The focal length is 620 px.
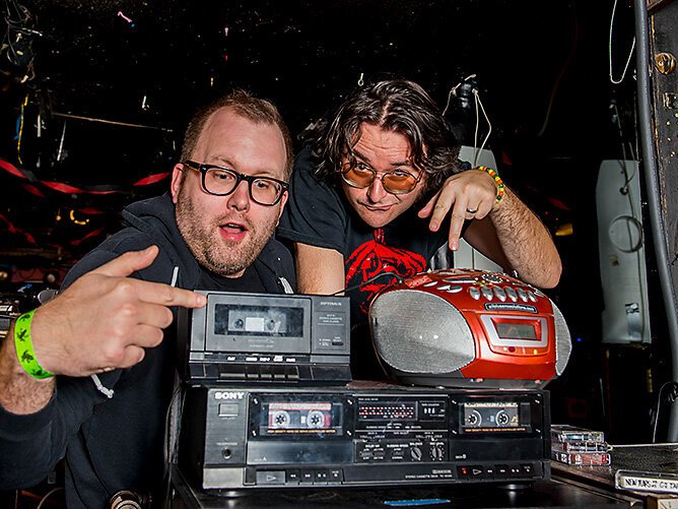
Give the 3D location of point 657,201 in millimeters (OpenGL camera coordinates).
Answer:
(638, 106, -1253)

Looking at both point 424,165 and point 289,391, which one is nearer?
point 289,391

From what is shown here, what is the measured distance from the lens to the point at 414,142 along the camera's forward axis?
4.98 feet

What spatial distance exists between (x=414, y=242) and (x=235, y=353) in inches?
35.1

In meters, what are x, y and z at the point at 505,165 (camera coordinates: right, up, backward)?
(0.93, 0.50, -3.44)

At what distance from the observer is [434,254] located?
1.77m

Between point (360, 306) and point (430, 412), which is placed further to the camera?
point (360, 306)

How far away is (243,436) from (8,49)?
269cm

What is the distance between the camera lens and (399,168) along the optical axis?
1.47 metres

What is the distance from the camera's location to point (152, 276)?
1220 millimetres

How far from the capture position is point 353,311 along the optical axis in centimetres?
152

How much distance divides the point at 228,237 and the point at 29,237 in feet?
16.2

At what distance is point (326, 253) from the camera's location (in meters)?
1.48

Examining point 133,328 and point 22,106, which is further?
point 22,106

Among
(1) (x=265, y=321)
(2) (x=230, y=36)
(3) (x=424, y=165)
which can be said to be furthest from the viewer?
(2) (x=230, y=36)

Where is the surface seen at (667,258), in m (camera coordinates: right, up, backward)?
(0.66, -0.01, -1.26)

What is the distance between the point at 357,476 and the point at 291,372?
16cm

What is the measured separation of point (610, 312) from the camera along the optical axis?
122 inches

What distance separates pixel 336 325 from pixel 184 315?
217mm

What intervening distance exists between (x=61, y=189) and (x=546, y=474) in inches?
159

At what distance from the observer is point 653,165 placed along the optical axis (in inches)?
49.5

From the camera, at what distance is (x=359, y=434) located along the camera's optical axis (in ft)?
2.56

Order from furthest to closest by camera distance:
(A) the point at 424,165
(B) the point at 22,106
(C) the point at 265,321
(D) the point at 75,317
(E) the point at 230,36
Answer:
(B) the point at 22,106, (E) the point at 230,36, (A) the point at 424,165, (C) the point at 265,321, (D) the point at 75,317
